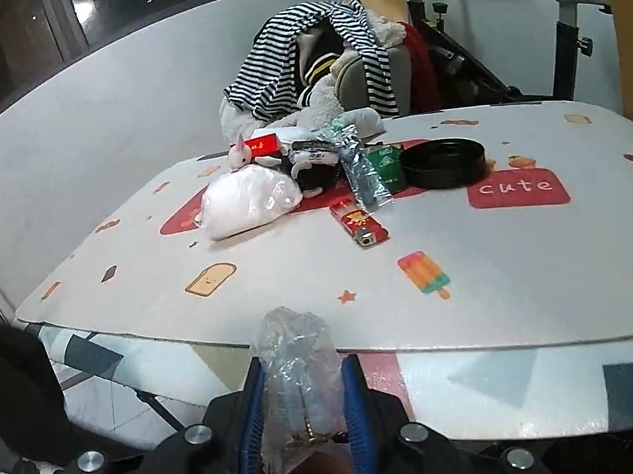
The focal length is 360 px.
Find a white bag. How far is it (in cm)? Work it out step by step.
Pixel: (246, 203)
Edge pixels: (201, 217), (293, 179)
Size in the image = √((293 − 201)² + (217 − 179)²) = 100 px
Actual size ≈ 10.0 cm
Depth = focal length × actual size / size in the image = 360 × 10.0 / 100 = 36.0 cm
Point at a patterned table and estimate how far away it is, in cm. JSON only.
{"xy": [534, 281], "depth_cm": 18.3}
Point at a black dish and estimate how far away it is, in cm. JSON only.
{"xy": [442, 163], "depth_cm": 31.8}
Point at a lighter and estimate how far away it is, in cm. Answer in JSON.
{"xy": [359, 223], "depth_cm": 28.4}
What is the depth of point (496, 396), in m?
0.14
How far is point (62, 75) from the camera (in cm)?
85.6
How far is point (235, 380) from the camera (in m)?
0.21
